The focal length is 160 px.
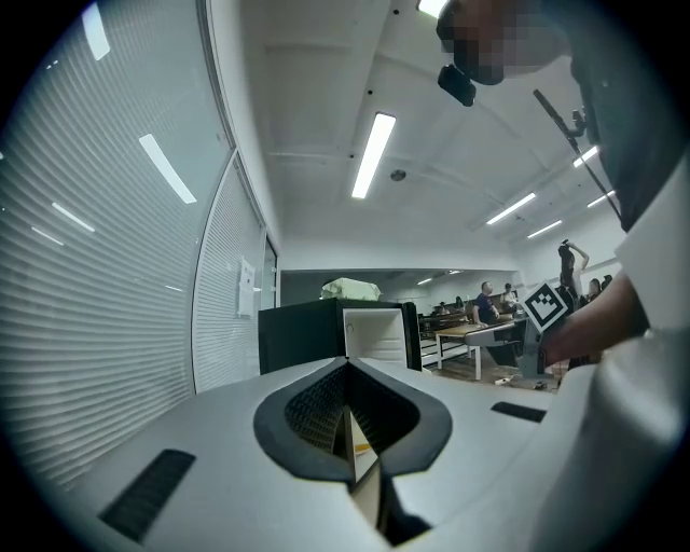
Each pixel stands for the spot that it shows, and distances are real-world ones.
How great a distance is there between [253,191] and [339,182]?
187.9 cm

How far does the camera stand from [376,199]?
3324 millimetres

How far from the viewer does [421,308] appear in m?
4.18

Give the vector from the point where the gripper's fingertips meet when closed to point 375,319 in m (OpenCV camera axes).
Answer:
(0.124, 0.121, 0.558)

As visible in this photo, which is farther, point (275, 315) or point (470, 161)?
point (470, 161)

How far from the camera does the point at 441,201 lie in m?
3.35

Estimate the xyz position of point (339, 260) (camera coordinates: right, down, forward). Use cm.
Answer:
(-10.0, -35.2, 318.6)

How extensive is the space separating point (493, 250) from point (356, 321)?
591.0cm

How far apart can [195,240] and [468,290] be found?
613.7 cm

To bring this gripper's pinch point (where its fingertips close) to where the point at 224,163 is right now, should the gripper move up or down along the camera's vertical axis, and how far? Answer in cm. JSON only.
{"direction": "up", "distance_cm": 83.1}

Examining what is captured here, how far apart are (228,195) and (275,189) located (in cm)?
164.2

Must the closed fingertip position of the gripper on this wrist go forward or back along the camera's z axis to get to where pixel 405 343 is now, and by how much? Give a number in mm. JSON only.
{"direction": "forward", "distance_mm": 485}

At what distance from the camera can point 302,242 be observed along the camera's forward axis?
10.285 ft

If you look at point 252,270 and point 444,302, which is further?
point 444,302

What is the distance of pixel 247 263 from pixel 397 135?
274.3cm

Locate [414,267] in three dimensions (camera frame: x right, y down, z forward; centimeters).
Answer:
(155.2, -23.0, 344.1)

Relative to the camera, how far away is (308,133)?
1.87 m

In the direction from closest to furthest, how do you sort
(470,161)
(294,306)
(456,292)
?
(294,306) → (470,161) → (456,292)

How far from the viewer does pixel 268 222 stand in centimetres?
207.7

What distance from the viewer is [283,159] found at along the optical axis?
7.176ft

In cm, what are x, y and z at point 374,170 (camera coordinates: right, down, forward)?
(37.7, -133.4, 179.7)

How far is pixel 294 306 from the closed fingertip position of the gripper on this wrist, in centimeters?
30.6

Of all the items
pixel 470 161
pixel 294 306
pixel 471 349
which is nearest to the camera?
pixel 294 306

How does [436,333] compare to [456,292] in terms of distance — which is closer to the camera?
[436,333]

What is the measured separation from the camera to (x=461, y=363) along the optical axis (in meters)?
2.64

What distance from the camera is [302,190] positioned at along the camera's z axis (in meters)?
2.88

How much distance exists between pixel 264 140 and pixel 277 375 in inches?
97.43
